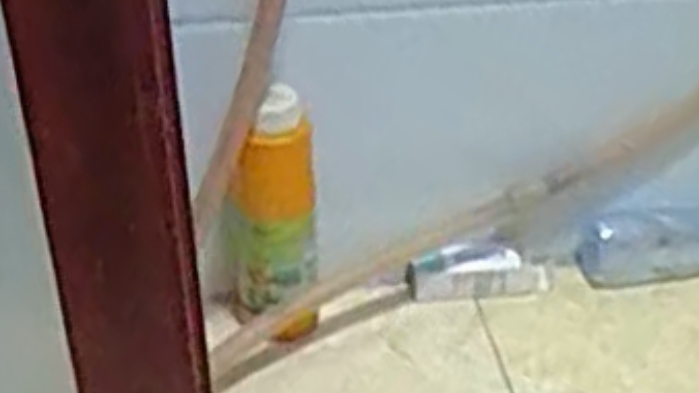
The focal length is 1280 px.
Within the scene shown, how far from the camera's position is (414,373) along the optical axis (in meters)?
1.14

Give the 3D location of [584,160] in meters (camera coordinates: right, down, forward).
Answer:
(0.233, -0.037, 1.263)

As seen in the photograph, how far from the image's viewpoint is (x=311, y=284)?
3.729 ft

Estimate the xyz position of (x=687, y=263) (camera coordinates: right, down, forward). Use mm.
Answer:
(331, 65, 1230)

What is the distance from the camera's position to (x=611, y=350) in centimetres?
117.3

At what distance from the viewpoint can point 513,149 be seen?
1.25 m

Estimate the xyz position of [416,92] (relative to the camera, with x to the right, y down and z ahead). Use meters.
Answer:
(0.064, -0.099, 1.217)

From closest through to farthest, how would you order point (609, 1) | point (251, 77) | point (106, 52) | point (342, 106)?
1. point (106, 52)
2. point (251, 77)
3. point (609, 1)
4. point (342, 106)

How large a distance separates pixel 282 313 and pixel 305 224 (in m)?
0.10

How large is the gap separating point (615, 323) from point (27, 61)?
2.341 ft

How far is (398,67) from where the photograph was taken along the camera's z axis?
47.56 inches

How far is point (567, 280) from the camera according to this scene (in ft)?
4.11

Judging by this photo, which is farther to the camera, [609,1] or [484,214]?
[484,214]

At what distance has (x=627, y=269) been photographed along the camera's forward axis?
1.24 metres

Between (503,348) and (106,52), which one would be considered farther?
(503,348)

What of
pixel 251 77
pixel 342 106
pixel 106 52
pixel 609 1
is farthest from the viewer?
pixel 342 106

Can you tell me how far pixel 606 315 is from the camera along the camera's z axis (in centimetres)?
122.1

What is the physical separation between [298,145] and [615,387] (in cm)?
35.7

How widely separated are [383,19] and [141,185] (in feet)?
1.76

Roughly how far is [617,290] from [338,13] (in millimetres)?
380

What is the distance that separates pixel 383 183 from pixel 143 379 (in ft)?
1.79

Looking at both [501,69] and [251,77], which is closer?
[251,77]

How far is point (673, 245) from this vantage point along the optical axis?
1.24m
